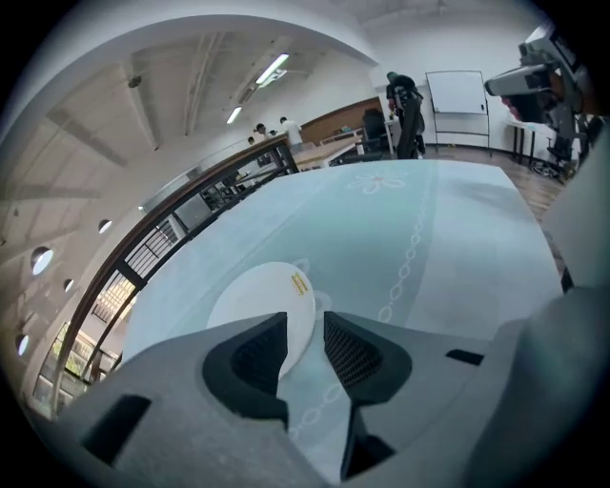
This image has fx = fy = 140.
[request] How far into the scene is pixel (232, 315), counting from the camera?
[reply] 169 millimetres
[request] Estimate the camera's range to pixel (327, 269).
[reply] 183 millimetres
[request] Pixel (190, 208) is how far from the camera?
[reply] 4827 millimetres
[request] How far is pixel (313, 188) from me, looking through this camera?
[reply] 438 millimetres
[request] camera to pixel (379, 314) longer than camera to pixel (204, 179)? Answer yes or no.
[reply] No
[request] Would you say pixel (298, 161) sits under 600 millimetres away from the camera? Answer yes or no.
[reply] No
